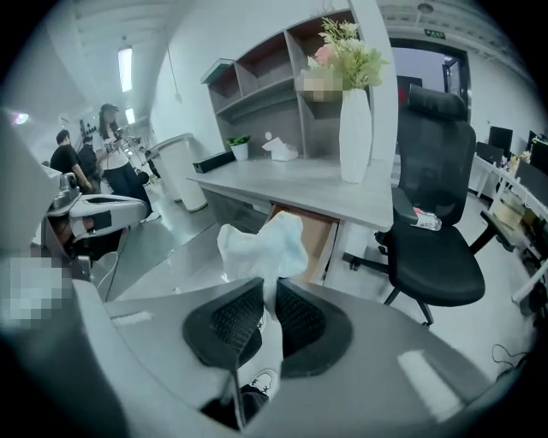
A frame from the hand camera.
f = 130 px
[request] Pick the farther one: the crumpled white paper at (x=261, y=243) or the spot at (x=324, y=263).
a) the spot at (x=324, y=263) b) the crumpled white paper at (x=261, y=243)
[reply] a) the spot at (x=324, y=263)
[request] From this vantage point, how far off is the spot at (x=306, y=177)?
a) 0.356 meters b) 0.190 meters
[reply] a) 0.356 meters
[request] The spot at (x=170, y=179) is less than 0.4 meters from camera, true?
a) Yes b) No
[reply] b) No
[request] I want to know how far the spot at (x=288, y=187) is from the camera.
a) 0.631 meters b) 0.320 meters c) 0.162 meters d) 1.245 meters
[reply] b) 0.320 meters
[request] Range to the spot at (x=269, y=306)?
a) 0.101 meters b) 0.056 meters
[reply] a) 0.101 meters
[request] Work out which of the spot at (x=255, y=281) and the spot at (x=212, y=180) is closer to the camera.
a) the spot at (x=255, y=281) b) the spot at (x=212, y=180)
[reply] a) the spot at (x=255, y=281)
[request] What's the straight distance from the crumpled white paper at (x=261, y=243) over to the spot at (x=288, y=187)?
a) 0.159 meters b) 0.519 meters c) 0.236 meters d) 0.350 meters
[reply] c) 0.236 meters
